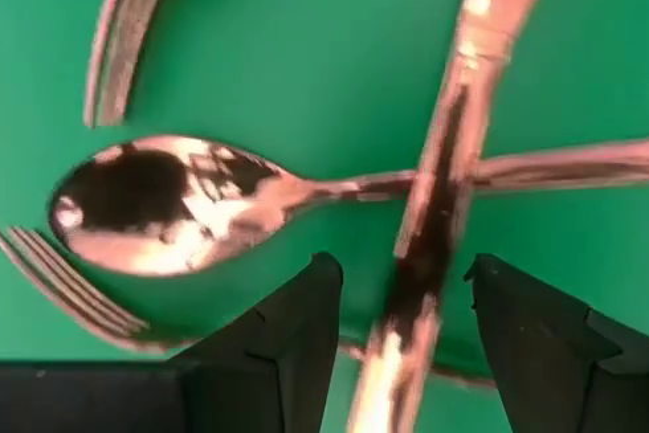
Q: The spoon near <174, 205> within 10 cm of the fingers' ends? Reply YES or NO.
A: YES.
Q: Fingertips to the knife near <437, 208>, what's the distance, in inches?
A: 0.7 in.
